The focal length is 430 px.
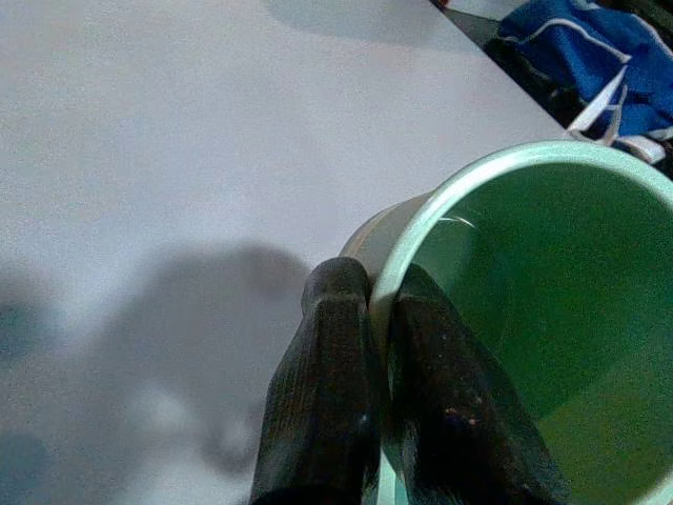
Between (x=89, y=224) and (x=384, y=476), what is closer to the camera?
(x=384, y=476)

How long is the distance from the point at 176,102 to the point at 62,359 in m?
0.180

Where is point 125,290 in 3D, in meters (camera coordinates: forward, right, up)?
(0.201, -0.100, -0.021)

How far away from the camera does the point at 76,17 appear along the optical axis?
303mm

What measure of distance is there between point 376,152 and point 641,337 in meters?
0.234

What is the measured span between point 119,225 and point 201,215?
0.138 ft

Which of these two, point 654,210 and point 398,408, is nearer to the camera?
point 398,408

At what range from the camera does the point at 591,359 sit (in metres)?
0.133

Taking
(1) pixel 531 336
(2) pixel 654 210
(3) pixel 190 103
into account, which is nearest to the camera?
(2) pixel 654 210

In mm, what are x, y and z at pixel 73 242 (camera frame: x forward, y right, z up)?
(204, -127, 2)

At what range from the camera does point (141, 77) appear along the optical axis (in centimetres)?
28.9

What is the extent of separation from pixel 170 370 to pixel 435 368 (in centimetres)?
15.7

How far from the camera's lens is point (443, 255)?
0.157 metres

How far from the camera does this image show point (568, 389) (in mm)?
136

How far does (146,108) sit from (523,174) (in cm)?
25.2

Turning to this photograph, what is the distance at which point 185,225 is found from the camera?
0.231 m

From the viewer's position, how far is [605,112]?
1.944 feet

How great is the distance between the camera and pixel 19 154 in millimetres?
221

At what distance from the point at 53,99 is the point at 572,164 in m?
0.281

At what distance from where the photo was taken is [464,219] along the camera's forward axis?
15.2 cm

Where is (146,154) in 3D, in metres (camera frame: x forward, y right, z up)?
(0.251, -0.112, 0.054)

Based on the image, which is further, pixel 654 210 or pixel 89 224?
pixel 89 224

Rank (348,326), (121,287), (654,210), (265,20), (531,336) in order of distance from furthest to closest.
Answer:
(265,20) > (121,287) > (531,336) > (654,210) > (348,326)
